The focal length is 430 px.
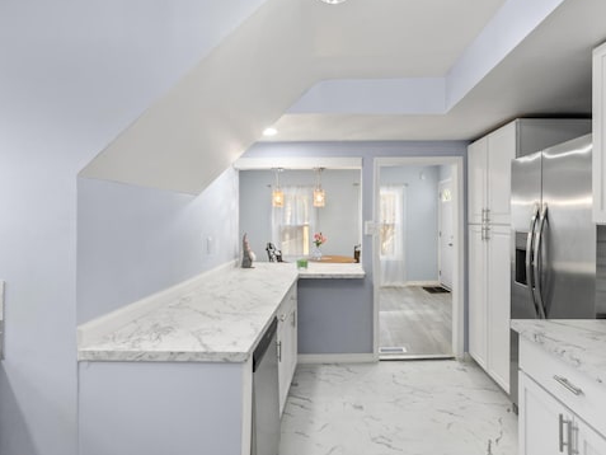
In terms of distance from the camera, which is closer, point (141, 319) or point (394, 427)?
point (141, 319)

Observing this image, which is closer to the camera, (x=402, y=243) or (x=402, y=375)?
(x=402, y=375)

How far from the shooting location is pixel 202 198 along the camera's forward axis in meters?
3.33

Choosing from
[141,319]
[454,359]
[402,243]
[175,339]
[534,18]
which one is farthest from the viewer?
[402,243]

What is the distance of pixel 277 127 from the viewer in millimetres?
3351

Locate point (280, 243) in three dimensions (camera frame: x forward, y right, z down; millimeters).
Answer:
(8152, -407, 292)

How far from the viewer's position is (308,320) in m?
4.11

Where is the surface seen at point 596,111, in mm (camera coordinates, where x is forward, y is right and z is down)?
(1625, 1179, -467)

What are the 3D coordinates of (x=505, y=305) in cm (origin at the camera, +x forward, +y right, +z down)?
(305, 148, 57)

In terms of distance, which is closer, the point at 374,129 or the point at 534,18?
the point at 534,18

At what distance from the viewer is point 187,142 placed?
7.17 feet

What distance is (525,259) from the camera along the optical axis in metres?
2.65

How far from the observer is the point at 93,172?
1.84m

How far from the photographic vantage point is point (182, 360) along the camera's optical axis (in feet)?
5.52

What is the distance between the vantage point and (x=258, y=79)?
213 cm

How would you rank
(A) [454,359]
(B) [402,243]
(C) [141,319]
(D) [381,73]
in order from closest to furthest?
(C) [141,319], (D) [381,73], (A) [454,359], (B) [402,243]

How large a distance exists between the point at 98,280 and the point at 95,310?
0.13 meters

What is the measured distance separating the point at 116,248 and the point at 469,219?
9.69 ft

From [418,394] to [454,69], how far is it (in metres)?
2.37

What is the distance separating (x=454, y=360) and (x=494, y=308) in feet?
3.12

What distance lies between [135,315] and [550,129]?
2.82 m

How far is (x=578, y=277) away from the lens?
208 cm

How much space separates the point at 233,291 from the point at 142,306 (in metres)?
0.77
